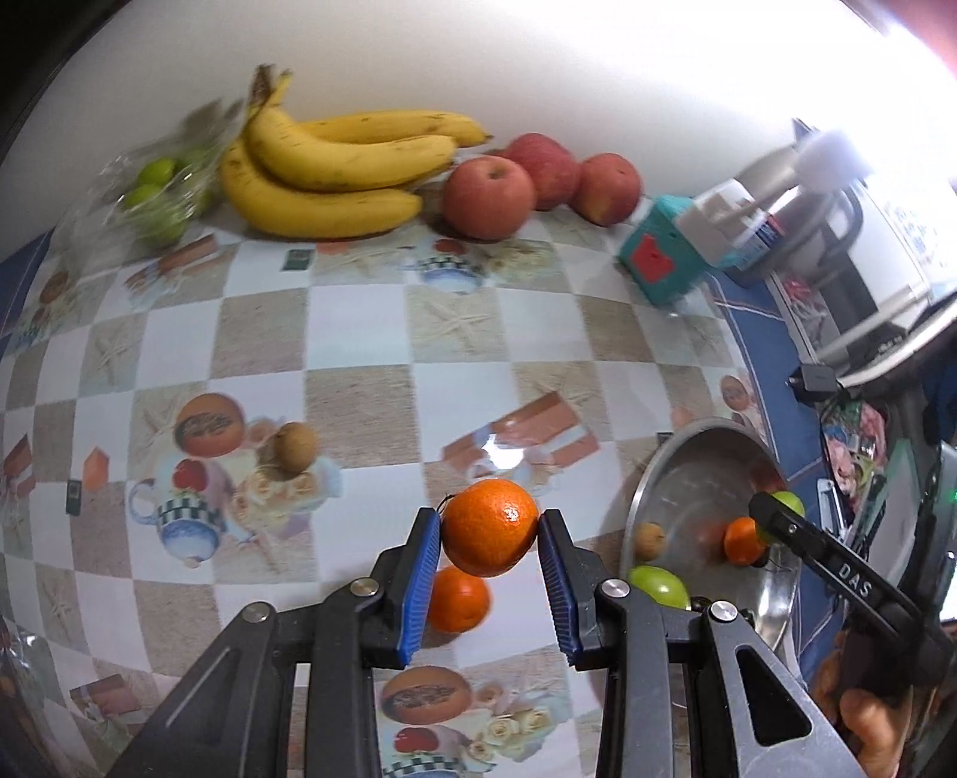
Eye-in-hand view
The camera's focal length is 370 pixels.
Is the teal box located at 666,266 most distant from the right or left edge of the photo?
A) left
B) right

A

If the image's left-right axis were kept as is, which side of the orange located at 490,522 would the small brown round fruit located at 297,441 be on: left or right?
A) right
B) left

B

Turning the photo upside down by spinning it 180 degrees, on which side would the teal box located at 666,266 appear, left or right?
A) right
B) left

B

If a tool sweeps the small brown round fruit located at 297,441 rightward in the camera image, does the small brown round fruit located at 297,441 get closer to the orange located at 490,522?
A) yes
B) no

A

